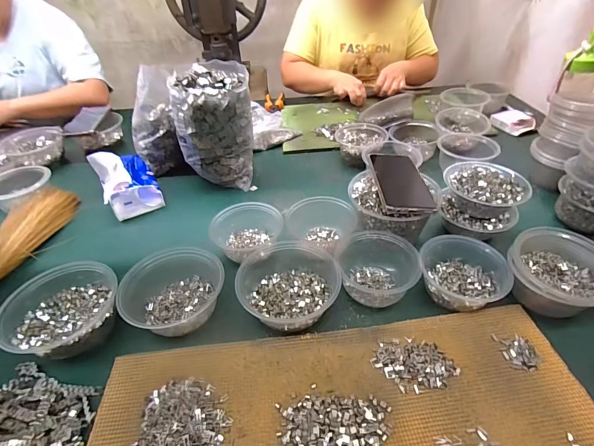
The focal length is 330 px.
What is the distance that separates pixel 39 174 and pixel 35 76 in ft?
1.672

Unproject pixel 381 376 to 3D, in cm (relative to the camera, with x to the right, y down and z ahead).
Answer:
(9.7, 17.7, 38.2)

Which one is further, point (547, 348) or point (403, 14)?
point (403, 14)

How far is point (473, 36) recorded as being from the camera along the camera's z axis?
129.2cm

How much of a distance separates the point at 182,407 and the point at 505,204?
0.498 metres

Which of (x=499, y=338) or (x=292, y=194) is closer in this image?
(x=499, y=338)

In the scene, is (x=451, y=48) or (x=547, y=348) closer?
(x=547, y=348)

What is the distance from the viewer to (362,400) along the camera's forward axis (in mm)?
362

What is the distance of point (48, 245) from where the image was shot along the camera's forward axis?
59.5cm

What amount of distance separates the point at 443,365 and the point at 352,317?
0.123 metres

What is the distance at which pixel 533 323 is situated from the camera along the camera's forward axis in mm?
426

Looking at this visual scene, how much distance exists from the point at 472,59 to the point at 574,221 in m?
1.030

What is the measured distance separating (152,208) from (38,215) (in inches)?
7.27

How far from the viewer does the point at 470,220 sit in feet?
1.713

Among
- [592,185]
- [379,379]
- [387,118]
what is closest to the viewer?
[379,379]

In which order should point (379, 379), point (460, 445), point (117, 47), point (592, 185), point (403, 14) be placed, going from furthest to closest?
point (117, 47), point (403, 14), point (592, 185), point (379, 379), point (460, 445)

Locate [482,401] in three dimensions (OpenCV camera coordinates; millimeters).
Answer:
(200, 192, 357)

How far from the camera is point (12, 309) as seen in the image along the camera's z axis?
1.359 ft

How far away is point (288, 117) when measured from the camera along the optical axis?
3.076 ft

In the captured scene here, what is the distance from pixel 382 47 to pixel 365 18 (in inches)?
3.79

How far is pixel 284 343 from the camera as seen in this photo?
42.1 centimetres

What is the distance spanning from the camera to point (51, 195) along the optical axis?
0.631 m

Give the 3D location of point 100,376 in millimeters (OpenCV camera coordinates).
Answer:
(-241, 189, 408)
